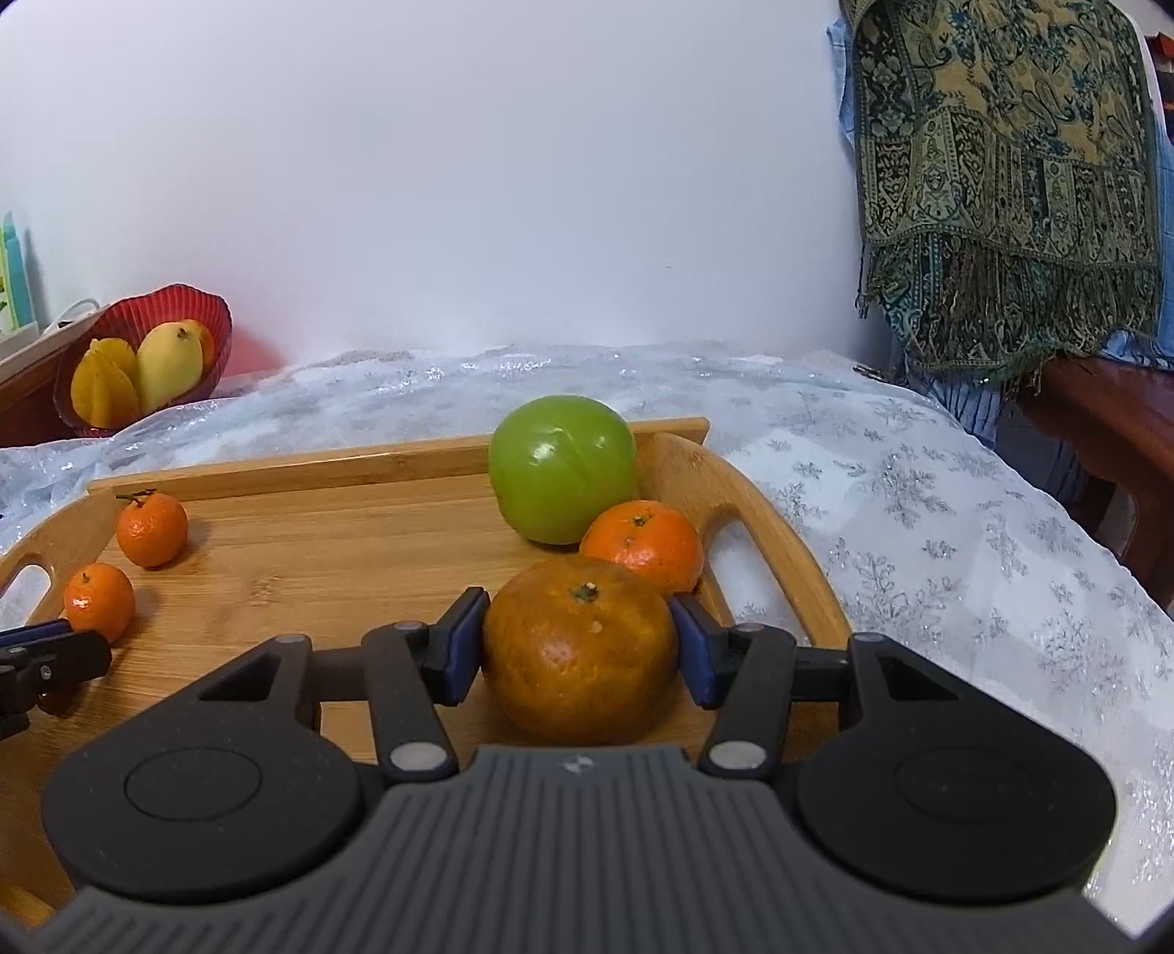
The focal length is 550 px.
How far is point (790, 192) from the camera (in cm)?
52.9
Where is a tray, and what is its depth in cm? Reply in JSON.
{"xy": [331, 558], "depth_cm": 21.7}
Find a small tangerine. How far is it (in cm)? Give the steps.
Position in the image: (646, 543)
Opposite edges: (596, 517), (703, 565)
Size in the image = sqrt((703 - 596)**2 + (565 - 517)**2) = 117 px
True size ~ 3.9 cm
Depth = focal length * true size / size in the image = 550 * 3.9 / 117 = 18.3 cm
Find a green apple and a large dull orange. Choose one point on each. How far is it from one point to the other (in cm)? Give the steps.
Green apple: at (562, 477), depth ~ 19.2 cm
Large dull orange: at (580, 649), depth ~ 11.0 cm
Difference across the image ~ 3.5 cm
Depth difference = 19.2 - 11.0 = 8.2 cm
Straight-line distance = sqrt(difference across the image**2 + depth difference**2) = sqrt(3.5**2 + 8.2**2) = 8.9 cm
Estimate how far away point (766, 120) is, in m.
0.488
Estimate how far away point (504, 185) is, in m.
0.515
